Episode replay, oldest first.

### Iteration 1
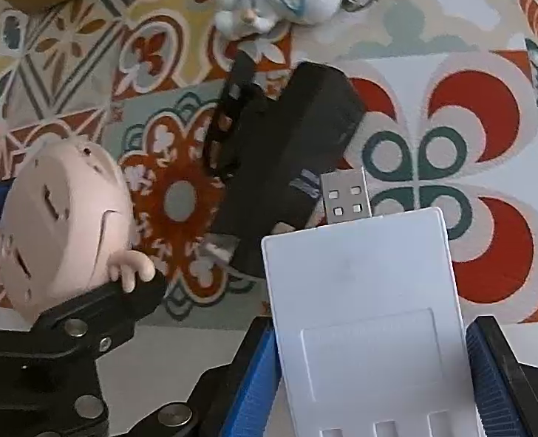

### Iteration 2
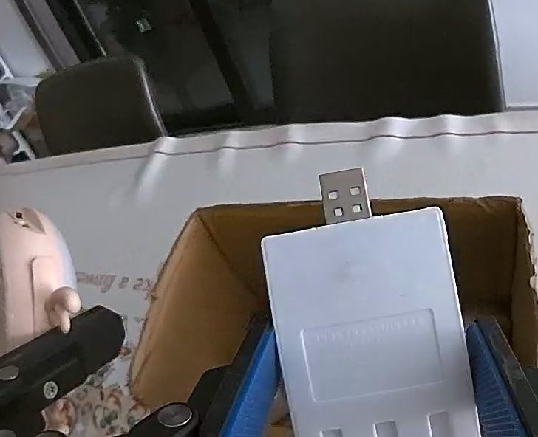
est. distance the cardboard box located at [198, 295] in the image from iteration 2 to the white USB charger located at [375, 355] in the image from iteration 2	237 millimeters
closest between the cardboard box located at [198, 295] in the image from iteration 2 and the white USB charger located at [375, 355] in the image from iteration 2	The white USB charger
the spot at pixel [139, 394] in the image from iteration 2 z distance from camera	249 millimeters
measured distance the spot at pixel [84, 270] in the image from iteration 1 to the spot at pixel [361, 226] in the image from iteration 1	84 millimeters
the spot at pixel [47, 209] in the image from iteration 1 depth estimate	139 millimeters
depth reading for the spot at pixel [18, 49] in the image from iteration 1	241 millimeters
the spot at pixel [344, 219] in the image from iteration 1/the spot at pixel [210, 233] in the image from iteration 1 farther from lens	The spot at pixel [210, 233] in the image from iteration 1
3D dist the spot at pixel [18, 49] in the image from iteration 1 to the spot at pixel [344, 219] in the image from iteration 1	244 millimeters
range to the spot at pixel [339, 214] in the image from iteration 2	116 millimeters
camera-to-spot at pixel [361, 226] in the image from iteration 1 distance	110 millimeters
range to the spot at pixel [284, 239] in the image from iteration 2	115 millimeters
